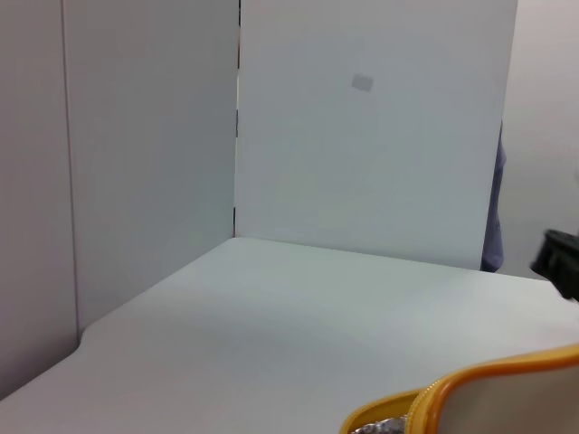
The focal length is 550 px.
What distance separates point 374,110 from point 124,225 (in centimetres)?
41.8

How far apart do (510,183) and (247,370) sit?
4.767ft

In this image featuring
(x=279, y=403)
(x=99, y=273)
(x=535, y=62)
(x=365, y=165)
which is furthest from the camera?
(x=535, y=62)

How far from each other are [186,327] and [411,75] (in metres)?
0.488

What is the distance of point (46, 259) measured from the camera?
52.2 centimetres

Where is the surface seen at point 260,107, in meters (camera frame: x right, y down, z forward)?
(-0.038, -0.183, 0.895)

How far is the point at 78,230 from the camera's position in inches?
22.20

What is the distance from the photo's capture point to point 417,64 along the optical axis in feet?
2.650

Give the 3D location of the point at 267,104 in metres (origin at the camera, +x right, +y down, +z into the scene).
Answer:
(-0.026, -0.186, 0.890)

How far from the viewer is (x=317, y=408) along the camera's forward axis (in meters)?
0.471

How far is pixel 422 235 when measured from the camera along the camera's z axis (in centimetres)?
86.3

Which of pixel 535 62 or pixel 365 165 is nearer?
pixel 365 165

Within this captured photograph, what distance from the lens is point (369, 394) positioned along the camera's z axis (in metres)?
0.494

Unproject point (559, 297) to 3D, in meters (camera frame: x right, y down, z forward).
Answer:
(0.366, 0.103, 0.738)

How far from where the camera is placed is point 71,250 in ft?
1.826

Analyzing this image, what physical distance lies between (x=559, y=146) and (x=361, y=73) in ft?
3.610

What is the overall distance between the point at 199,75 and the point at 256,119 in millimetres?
153

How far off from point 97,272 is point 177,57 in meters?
0.297

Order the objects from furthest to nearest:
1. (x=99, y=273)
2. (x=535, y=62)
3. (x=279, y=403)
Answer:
1. (x=535, y=62)
2. (x=99, y=273)
3. (x=279, y=403)

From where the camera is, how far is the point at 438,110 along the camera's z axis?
0.814 meters

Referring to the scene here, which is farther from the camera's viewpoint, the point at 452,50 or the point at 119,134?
the point at 452,50

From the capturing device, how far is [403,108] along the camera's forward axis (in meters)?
0.827
